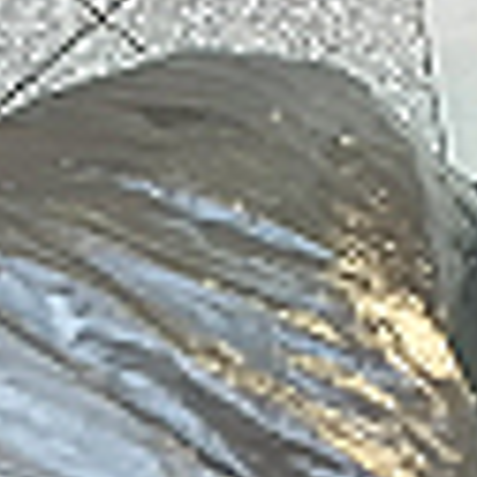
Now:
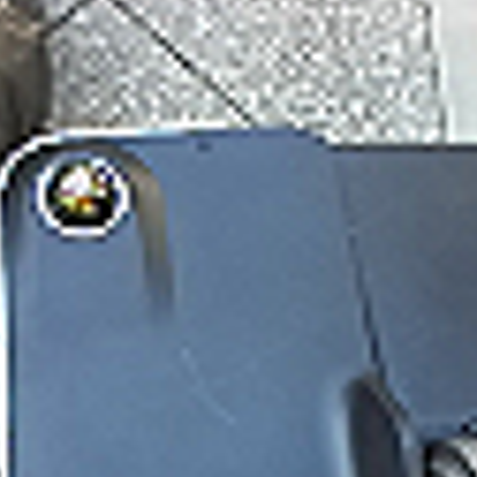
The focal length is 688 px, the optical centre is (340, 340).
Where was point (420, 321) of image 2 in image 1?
hidden
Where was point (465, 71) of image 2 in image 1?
[464, 86]
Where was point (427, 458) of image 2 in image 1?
out of view
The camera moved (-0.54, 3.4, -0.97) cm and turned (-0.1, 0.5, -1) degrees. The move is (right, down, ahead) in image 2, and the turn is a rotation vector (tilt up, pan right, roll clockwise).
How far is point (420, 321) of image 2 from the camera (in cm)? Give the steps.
In image 1: hidden, so can't triangulate
Depth: about 52.2 cm
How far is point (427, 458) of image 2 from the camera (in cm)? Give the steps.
In image 1: out of view, so can't triangulate
Depth: about 40.6 cm
